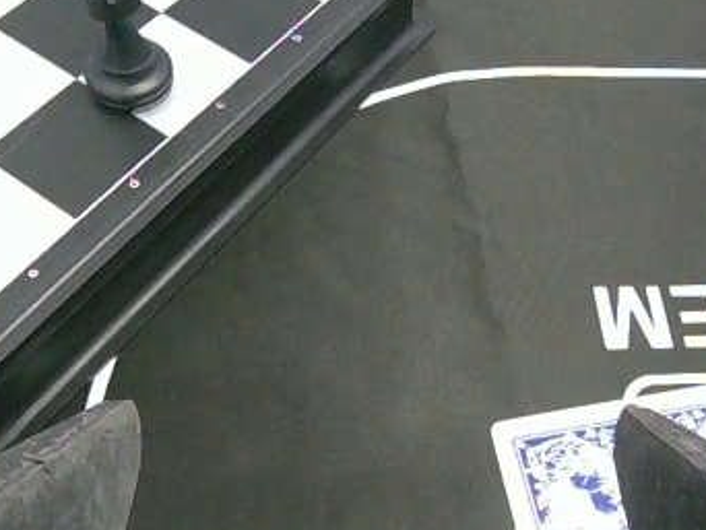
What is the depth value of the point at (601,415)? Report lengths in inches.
Roughly 8.9 in.
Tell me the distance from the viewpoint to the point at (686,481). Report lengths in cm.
11.5 cm.
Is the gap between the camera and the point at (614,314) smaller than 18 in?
Yep
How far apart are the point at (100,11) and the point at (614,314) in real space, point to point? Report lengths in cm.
Around 16.8 cm, point to point.
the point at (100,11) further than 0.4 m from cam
Nope
